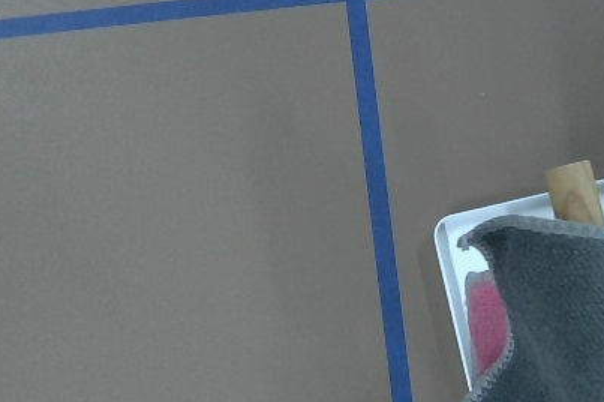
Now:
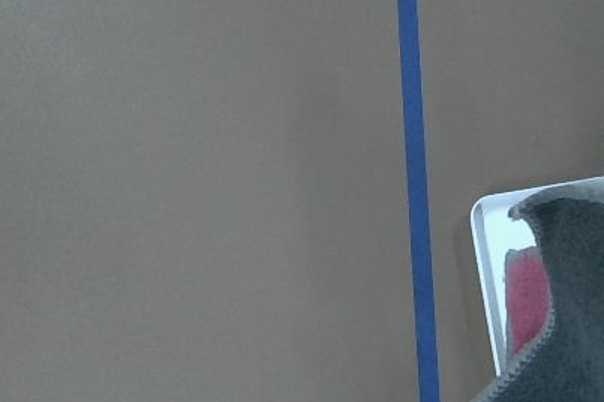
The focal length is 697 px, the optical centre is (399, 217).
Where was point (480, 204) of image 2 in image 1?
[443, 224]
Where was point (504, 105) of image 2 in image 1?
[461, 123]
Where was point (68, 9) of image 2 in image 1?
[18, 54]
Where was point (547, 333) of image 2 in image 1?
[508, 357]
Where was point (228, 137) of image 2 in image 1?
[187, 172]
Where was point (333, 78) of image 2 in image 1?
[289, 107]
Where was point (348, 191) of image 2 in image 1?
[310, 219]
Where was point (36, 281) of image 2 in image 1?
[3, 329]
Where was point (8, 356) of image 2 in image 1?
out of view
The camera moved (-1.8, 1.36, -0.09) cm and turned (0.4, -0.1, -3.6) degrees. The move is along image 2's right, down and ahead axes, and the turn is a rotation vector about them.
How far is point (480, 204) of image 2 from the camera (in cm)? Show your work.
Match in image 1: (443, 224)
Lens distortion: small
Corrected for the turn = (443, 224) rotated by (-0.4, 0.1, 3.6) degrees = (444, 232)
Parallax in x = 444 − 480 = -36 px
Pixels from centre = 444 − 399 = 45 px
Depth = (focal length × move right − pixels from centre × move ahead) ÷ parallax = (697 × (-1.8) − 45 × (-0.09)) ÷ (-36) = (-1254.6 − (-4.05)) ÷ (-36) = -1250.55 ÷ (-36) = 34.7 cm
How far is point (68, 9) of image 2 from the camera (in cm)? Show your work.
Match in image 1: (18, 54)
Lens distortion: small
Corrected for the turn = (18, 54) rotated by (-0.4, 0.1, 3.6) degrees = (31, 36)
Parallax in x = 31 − 68 = -37 px
Pixels from centre = 31 − 399 = -368 px
Depth = (focal length × move right − pixels from centre × move ahead) ÷ parallax = (697 × (-1.8) − (-368) × (-0.09)) ÷ (-37) = (-1254.6 − 33.12) ÷ (-37) = -1287.72 ÷ (-37) = 34.8 cm
